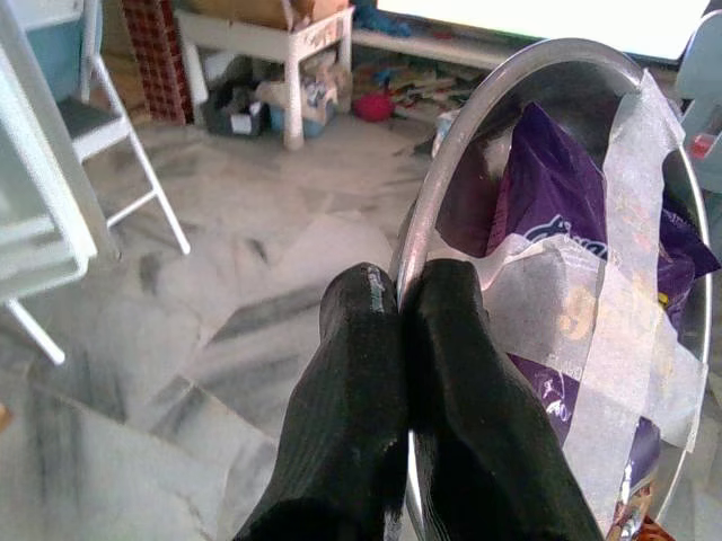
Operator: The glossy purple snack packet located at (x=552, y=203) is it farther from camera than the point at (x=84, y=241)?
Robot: no
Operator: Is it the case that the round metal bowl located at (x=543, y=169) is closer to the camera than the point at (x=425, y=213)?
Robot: no
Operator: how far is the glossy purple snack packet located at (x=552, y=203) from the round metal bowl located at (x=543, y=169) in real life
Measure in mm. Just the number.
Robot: 9
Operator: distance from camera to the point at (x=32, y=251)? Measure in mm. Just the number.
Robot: 686
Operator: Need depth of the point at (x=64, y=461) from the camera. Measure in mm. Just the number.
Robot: 832
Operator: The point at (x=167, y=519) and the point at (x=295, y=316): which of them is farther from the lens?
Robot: point at (x=295, y=316)
